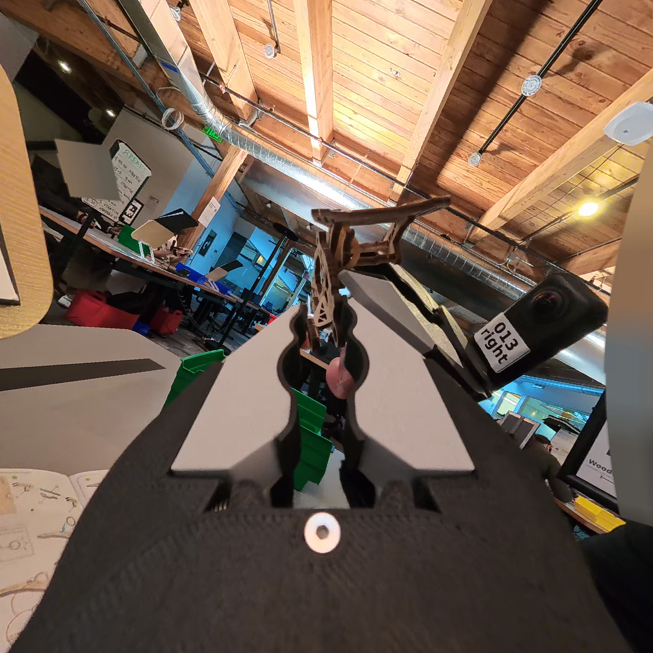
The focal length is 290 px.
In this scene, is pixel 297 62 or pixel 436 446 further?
pixel 297 62

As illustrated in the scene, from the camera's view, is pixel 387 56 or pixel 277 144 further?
pixel 277 144

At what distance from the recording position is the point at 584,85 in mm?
2186

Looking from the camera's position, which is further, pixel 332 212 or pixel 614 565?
pixel 614 565

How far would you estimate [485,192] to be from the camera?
3.640m

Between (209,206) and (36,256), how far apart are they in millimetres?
4823

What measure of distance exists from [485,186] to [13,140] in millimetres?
4289

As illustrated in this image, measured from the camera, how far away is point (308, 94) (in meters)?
3.140

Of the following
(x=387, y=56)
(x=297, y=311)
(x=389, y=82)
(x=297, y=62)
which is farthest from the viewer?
(x=297, y=62)

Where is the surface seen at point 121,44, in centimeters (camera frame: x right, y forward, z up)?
(-288.0, 411.4, 395.1)

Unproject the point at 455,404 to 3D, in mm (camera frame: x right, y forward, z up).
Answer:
(35, 78, -21)

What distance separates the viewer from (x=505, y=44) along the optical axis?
2.197 meters

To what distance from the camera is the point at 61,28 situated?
14.795ft

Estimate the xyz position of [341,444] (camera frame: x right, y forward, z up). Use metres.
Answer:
(0.143, 2.865, -1.195)

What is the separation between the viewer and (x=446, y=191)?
3.980 m

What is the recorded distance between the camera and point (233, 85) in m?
3.719

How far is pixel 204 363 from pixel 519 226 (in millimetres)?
4508

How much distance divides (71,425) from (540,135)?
373.4 centimetres

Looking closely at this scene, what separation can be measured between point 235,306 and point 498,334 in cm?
467.7

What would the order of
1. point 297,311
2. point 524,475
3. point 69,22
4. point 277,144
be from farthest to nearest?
1. point 69,22
2. point 277,144
3. point 297,311
4. point 524,475

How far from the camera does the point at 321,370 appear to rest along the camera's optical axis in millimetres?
1864

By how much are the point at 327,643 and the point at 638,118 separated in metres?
2.907

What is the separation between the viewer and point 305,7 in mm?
2320
